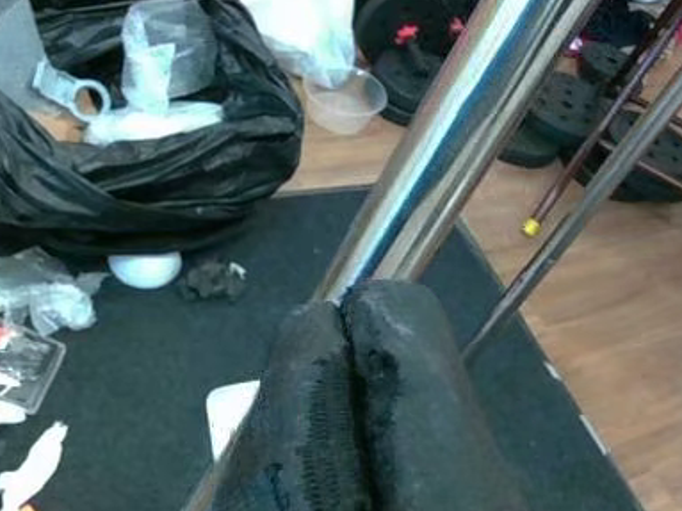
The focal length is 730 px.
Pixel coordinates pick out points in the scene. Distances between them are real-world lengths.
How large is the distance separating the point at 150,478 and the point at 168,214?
0.315 m

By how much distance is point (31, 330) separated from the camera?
2.858 feet

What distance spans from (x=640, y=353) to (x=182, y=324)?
2.353ft

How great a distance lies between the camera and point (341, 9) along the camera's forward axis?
133.1 cm

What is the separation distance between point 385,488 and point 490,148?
5.9cm

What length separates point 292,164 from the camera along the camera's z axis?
3.377 feet

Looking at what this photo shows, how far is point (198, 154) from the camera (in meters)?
0.921

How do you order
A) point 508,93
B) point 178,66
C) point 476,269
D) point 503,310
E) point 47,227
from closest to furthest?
point 508,93 < point 503,310 < point 47,227 < point 178,66 < point 476,269

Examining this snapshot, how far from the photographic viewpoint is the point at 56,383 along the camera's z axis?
0.846m

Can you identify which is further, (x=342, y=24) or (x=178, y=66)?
(x=342, y=24)

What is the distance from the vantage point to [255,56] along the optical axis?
1.004m

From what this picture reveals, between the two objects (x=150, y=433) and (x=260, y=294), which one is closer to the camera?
(x=150, y=433)

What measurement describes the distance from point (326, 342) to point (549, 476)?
96.8 cm

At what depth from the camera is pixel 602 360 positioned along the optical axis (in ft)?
3.743

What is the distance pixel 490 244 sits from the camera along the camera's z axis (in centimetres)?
123.2

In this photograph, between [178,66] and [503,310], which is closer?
[503,310]

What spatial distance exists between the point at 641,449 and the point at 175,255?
2.310 feet

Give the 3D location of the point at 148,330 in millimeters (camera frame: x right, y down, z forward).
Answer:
(-249, 95, 929)

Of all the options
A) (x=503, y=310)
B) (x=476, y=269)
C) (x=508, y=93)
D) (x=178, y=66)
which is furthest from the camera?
(x=476, y=269)

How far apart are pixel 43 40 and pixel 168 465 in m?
0.583

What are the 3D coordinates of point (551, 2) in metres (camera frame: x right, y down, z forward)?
(0.030, -0.036, 0.102)

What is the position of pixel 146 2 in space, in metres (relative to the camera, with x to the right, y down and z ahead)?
(-0.267, -0.347, 0.952)

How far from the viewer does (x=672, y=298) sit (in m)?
1.280
